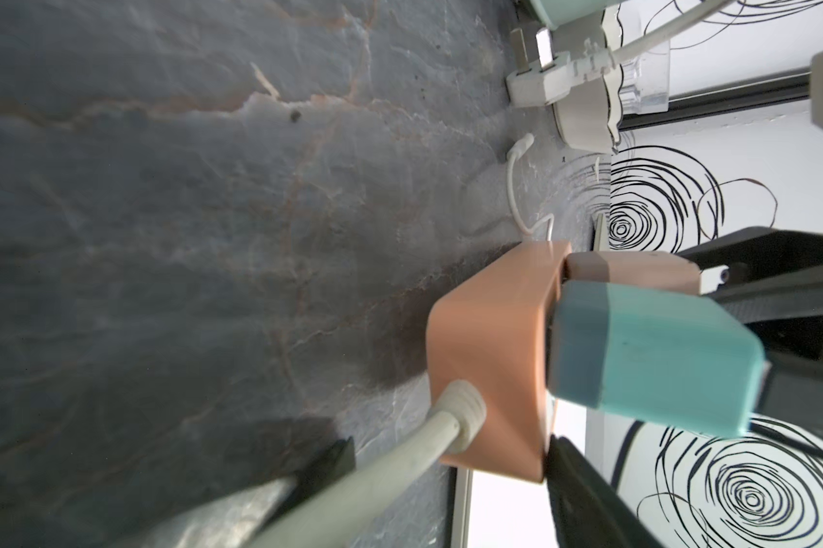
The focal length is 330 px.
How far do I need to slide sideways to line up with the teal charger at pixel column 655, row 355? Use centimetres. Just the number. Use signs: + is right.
+5.1

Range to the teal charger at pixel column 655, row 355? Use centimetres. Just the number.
8.0

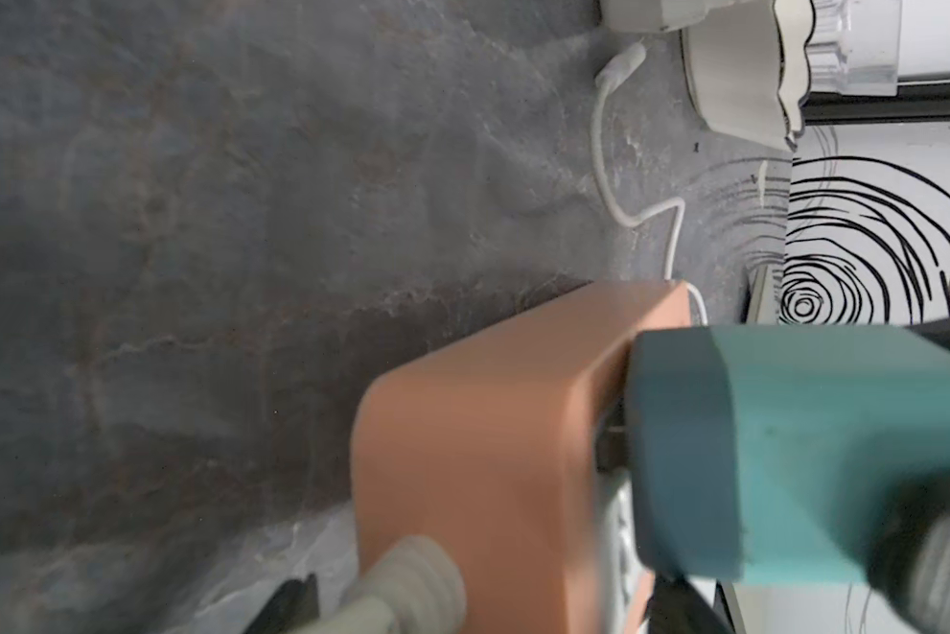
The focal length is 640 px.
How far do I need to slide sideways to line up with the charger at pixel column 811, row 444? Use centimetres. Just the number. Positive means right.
+4.1

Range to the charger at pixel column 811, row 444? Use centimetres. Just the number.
8.0

